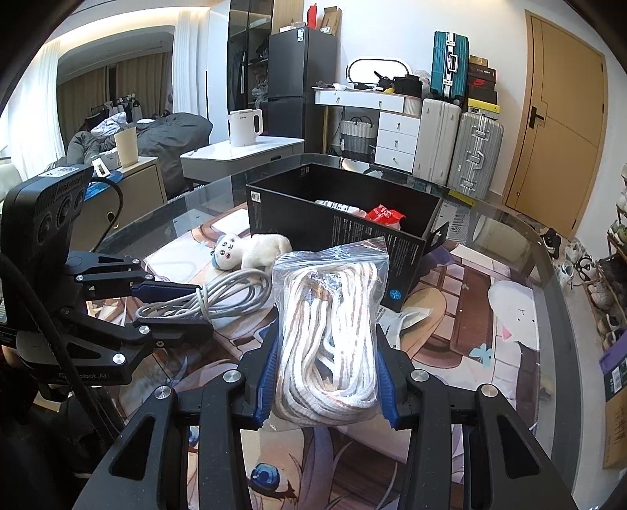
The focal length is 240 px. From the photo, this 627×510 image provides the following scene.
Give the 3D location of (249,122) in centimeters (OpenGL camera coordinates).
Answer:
(-42.9, 84.8, -112.9)

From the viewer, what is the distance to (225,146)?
4.047ft

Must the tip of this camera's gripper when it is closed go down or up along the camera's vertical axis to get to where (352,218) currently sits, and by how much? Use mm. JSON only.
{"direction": "up", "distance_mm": 76}

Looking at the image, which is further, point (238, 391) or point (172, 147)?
point (172, 147)

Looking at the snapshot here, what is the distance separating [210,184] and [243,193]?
0.357 ft

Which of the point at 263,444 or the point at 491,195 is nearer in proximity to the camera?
the point at 263,444

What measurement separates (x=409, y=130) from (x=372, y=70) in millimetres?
818

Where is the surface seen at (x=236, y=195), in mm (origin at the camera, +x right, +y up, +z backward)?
(-164, 140, -406)

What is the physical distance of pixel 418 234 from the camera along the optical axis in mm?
265

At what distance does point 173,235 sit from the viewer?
0.29 meters

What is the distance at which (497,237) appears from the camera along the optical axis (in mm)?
363

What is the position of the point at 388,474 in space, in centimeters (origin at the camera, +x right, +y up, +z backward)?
(3.8, -12.1, -10.2)

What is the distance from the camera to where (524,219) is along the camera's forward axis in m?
1.59

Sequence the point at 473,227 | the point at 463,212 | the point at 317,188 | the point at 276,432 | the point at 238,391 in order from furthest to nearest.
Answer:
the point at 463,212 → the point at 473,227 → the point at 317,188 → the point at 276,432 → the point at 238,391

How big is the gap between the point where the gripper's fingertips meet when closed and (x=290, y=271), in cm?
4.4

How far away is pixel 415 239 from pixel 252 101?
2.98 meters

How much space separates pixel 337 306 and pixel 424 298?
13.4cm

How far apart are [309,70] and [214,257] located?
2.35 metres

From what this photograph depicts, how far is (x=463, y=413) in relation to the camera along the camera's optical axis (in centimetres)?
6.2

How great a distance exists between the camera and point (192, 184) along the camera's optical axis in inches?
48.90

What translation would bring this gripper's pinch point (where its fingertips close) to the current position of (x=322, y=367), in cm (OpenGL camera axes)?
(-0.2, -0.6, 2.8)

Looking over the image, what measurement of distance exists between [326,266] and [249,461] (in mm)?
130

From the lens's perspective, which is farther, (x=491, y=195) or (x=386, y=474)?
(x=491, y=195)

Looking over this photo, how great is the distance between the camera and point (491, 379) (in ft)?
0.49

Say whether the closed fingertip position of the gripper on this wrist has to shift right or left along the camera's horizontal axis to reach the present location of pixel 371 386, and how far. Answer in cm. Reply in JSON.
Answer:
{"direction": "right", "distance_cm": 1.8}

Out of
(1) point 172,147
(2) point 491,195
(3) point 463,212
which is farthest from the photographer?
(2) point 491,195

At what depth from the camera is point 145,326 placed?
11.3 cm
